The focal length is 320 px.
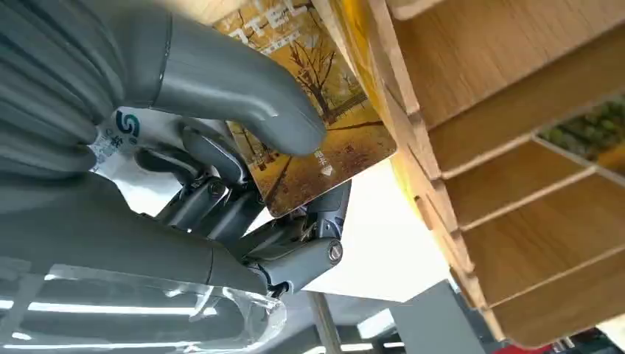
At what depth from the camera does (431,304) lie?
1.019 meters

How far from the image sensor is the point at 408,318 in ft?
3.374

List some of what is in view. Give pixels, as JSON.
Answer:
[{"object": "card", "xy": [349, 146]}]

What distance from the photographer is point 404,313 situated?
1.047m
